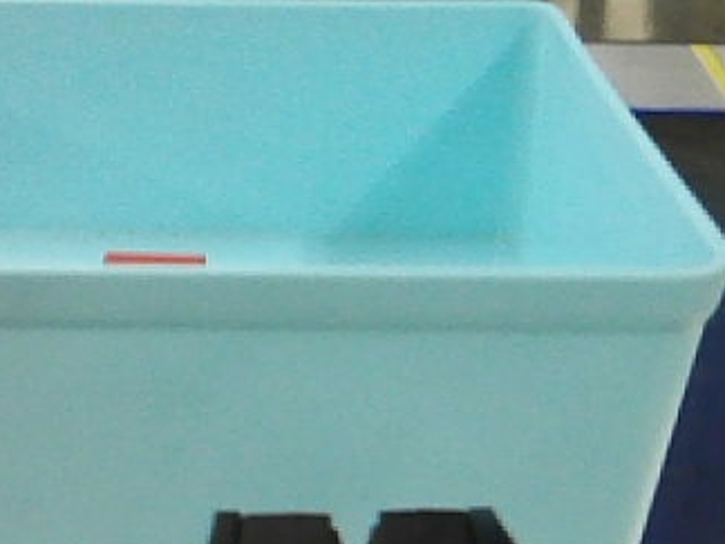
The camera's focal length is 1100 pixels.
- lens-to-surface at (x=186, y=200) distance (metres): 0.477
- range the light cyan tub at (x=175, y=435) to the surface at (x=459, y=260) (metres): 0.229
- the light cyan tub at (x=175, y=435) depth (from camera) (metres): 0.262
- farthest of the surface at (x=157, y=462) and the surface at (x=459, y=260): surface at (x=459, y=260)
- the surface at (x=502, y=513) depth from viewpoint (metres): 0.279
